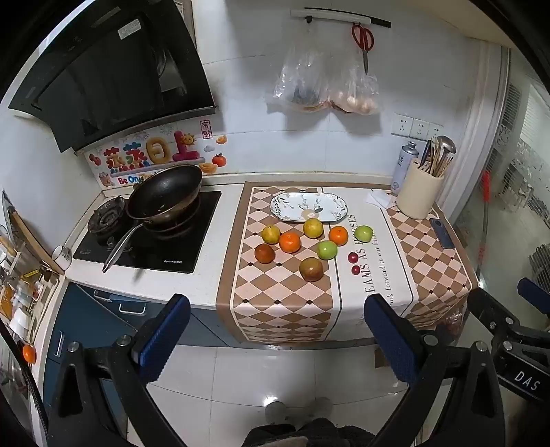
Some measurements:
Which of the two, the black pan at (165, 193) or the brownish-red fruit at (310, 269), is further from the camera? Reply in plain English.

That would be the black pan.

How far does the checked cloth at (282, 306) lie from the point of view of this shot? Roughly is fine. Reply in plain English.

Its depth is about 52cm.

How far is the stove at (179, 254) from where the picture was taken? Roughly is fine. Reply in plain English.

Around 64cm.

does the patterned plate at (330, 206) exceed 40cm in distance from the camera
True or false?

true

